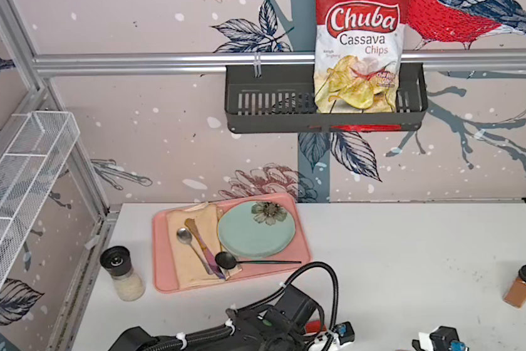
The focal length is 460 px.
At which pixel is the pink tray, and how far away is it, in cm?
(212, 239), 113.8 cm
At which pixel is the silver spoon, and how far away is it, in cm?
(185, 234), 114.5 cm
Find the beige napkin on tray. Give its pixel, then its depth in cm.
(191, 274), 107.8 cm
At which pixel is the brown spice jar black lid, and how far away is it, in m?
(516, 294), 0.991 m
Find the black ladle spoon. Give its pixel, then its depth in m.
(224, 261), 1.088 m
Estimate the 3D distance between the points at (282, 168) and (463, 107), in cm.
46.0
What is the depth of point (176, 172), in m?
1.190
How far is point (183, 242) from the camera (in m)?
1.134
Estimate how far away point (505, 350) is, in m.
0.965
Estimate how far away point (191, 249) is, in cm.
113.0
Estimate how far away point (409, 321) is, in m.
1.001
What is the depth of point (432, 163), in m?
1.183
